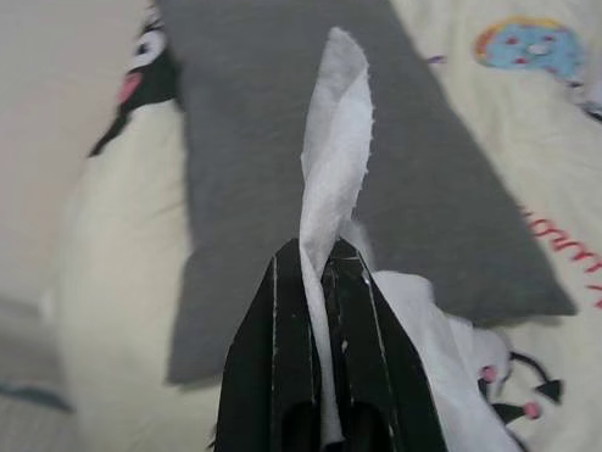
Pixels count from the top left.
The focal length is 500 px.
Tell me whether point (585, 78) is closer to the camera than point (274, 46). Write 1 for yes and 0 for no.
0
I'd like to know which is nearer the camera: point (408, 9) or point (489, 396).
point (489, 396)
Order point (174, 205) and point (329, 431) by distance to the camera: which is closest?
point (329, 431)
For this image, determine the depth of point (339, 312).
0.080m
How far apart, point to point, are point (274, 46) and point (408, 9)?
0.296m
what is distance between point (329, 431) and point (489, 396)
0.346m
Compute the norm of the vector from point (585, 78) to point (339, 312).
0.625m
